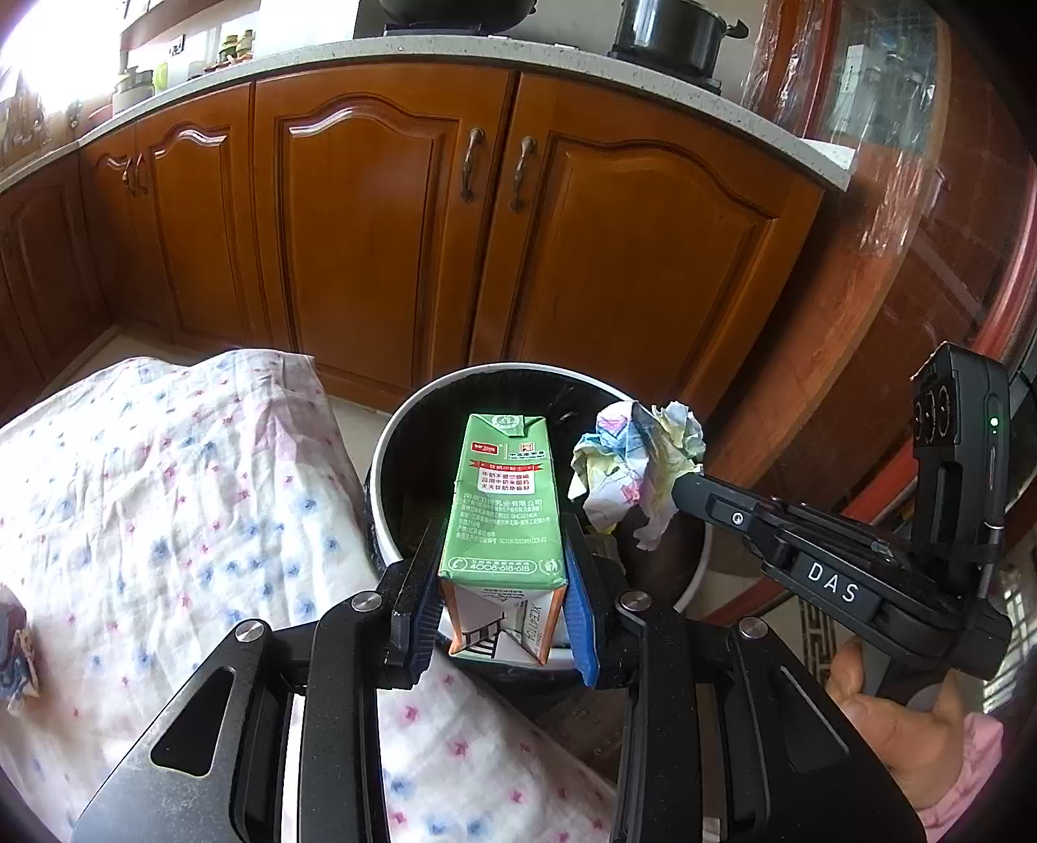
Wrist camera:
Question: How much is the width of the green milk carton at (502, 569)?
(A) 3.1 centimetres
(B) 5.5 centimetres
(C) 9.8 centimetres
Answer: A

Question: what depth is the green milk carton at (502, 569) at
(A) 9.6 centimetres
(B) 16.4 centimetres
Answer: A

